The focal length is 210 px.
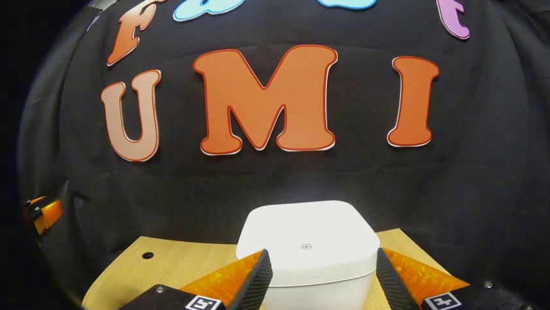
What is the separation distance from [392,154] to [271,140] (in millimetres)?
344

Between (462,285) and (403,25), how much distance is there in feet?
2.211

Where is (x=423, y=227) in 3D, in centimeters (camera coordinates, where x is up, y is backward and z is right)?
(-31.2, -58.4, 54.1)

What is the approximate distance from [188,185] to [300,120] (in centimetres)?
38.2

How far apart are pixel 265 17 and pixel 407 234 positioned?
92.5cm

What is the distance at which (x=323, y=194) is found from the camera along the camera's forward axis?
22.10 inches

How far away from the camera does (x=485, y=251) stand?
0.384 metres

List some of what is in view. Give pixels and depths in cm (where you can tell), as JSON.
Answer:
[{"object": "white garbage bin", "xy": [311, 275]}, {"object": "black cloth wall", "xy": [488, 185], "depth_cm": 41.8}]

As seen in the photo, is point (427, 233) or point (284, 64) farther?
point (427, 233)

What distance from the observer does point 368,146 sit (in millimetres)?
516

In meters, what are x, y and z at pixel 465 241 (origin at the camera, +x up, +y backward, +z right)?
(-0.373, -0.464, 0.693)

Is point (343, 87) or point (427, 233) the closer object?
point (343, 87)

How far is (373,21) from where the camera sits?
41.3 centimetres

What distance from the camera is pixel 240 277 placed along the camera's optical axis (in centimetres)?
10.1

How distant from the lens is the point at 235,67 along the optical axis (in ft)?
1.530

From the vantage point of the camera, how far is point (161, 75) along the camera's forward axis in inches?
18.70

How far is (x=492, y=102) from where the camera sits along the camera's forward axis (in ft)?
1.296
